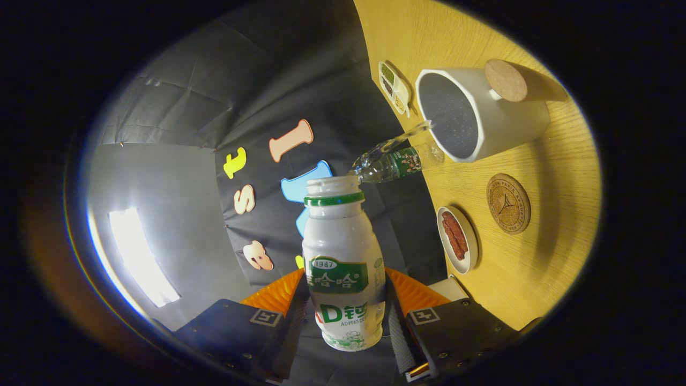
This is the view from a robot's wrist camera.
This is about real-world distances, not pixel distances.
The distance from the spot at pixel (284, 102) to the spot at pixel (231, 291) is 166.8 cm.
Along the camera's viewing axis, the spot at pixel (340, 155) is 77.2 cm out.
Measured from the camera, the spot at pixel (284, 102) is 76.7 cm away.
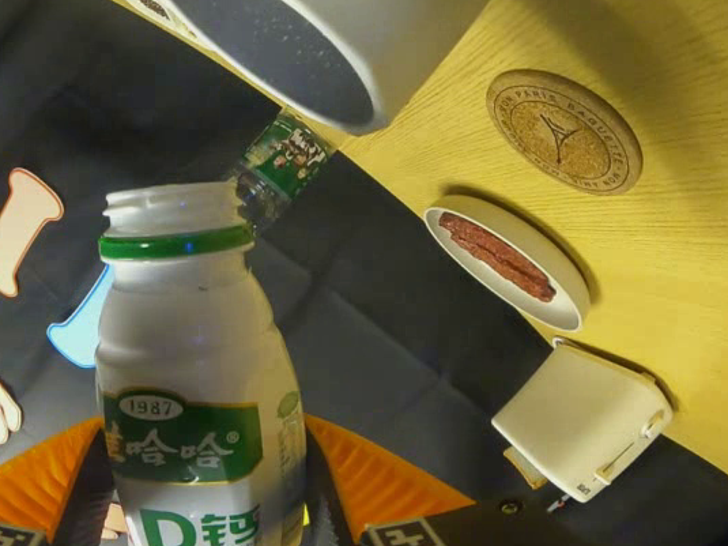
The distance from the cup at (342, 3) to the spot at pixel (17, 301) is 95.0 cm.
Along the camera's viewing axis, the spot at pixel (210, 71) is 68.0 cm out.
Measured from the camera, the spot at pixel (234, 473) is 9.4 cm away.
